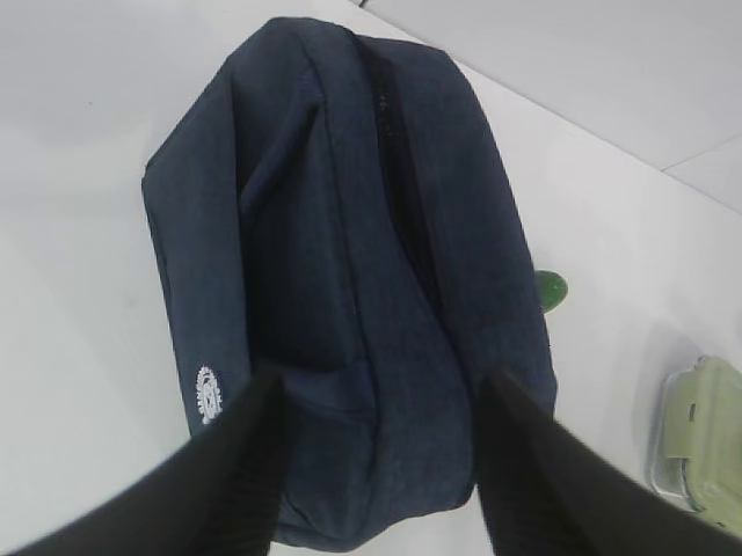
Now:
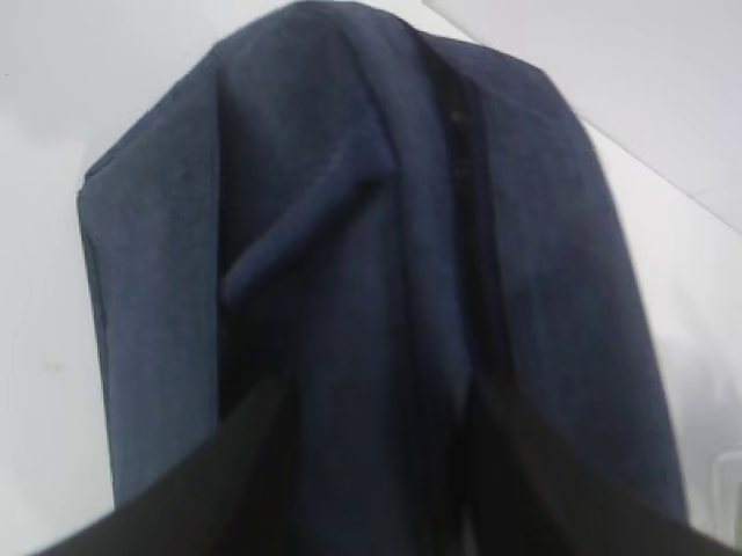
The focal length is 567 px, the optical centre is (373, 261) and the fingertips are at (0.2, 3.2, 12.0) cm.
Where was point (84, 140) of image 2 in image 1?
[141, 144]
